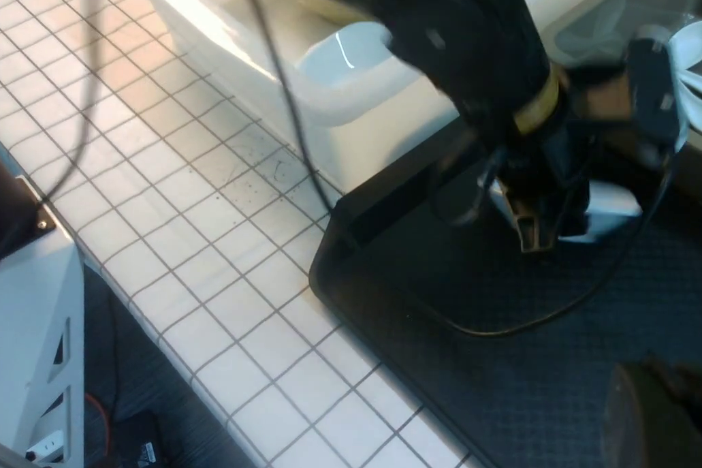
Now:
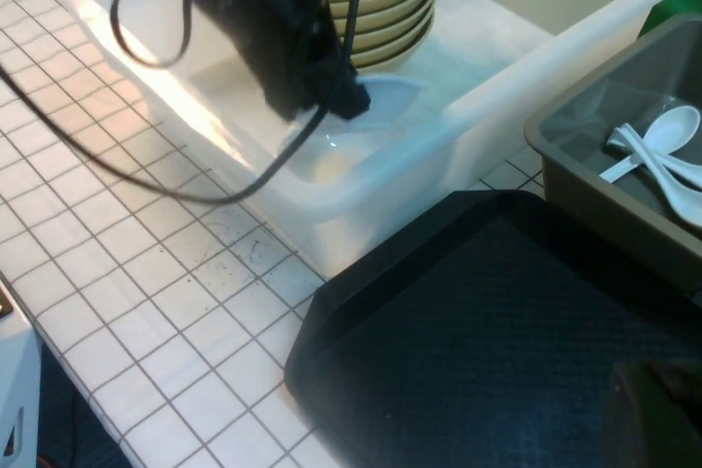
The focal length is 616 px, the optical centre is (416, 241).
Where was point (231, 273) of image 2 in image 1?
[256, 191]
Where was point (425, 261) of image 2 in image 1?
[442, 174]
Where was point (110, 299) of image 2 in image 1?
[144, 215]
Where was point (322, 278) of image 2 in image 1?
[342, 193]
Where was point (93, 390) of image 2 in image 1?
[132, 295]
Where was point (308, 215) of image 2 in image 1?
[327, 119]
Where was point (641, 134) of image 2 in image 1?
hidden
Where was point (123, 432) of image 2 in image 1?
[161, 331]
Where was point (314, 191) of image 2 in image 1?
[331, 95]
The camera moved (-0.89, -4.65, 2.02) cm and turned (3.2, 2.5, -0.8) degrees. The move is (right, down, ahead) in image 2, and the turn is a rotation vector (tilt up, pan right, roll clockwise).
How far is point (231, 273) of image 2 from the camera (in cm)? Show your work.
Match in image 1: (256, 191)
Lens distortion: small
With the camera's turn undone = (256, 191) rotated by (-3.2, -2.5, 0.8) degrees = (228, 223)
Shift in y = 223 - 273 = -50 px
Pixels from centre = 223 - 241 = -18 px
Depth = (focal length · move down - pixels from centre · move ahead) / shift = (616 · (-4.65) - (-18) · 2.02) / (-50) = (-2864.4 - (-36.36)) / (-50) = -2828.04 / (-50) = 56.6 cm
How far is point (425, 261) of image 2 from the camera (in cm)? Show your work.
Match in image 1: (442, 174)
Lens distortion: small
With the camera's turn undone = (442, 174) rotated by (-3.2, -2.5, 0.8) degrees = (416, 209)
Shift in y = 209 - 261 = -52 px
Pixels from centre = 209 - 241 = -32 px
Depth = (focal length · move down - pixels from centre · move ahead) / shift = (616 · (-4.65) - (-32) · 2.02) / (-52) = (-2864.4 - (-64.64)) / (-52) = -2799.76 / (-52) = 53.8 cm
